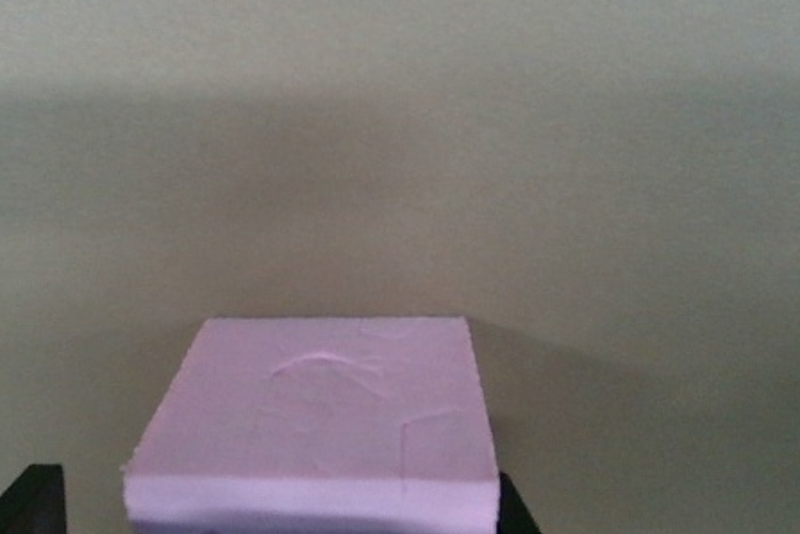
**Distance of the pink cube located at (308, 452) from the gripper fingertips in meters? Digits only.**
0.057

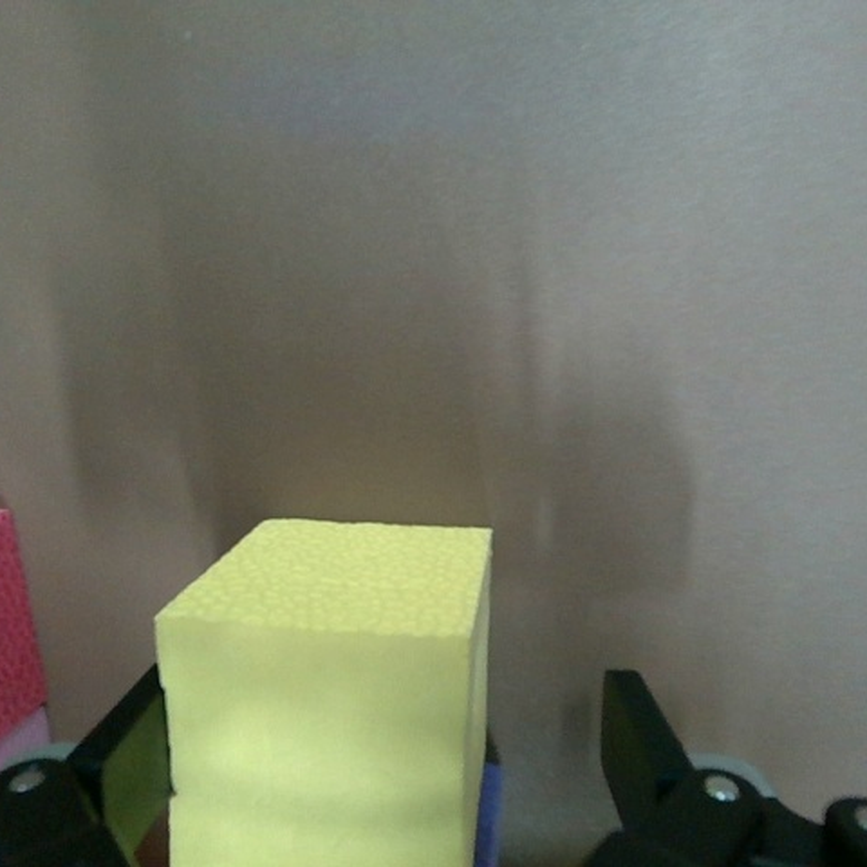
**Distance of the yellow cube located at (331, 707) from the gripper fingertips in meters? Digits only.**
0.041

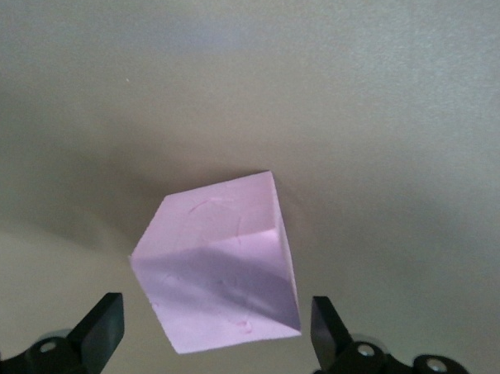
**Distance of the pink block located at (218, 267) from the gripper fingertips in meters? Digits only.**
0.051

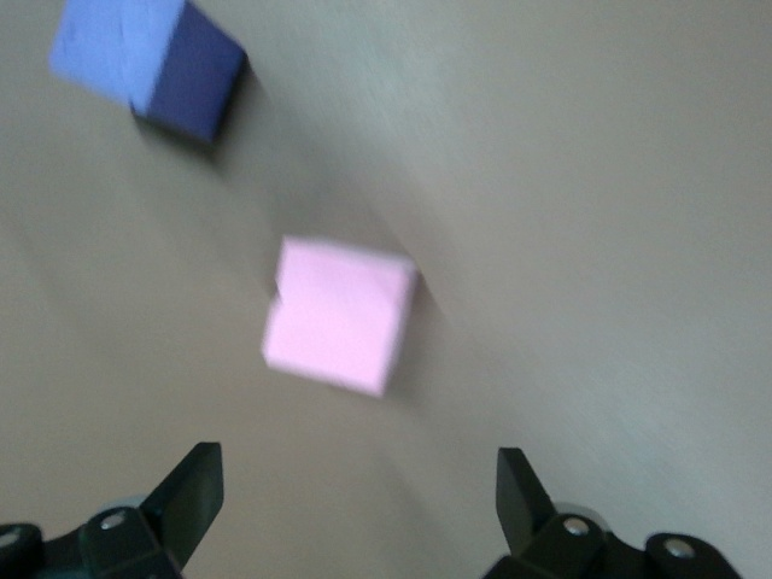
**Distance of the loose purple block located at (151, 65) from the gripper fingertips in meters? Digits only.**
0.213

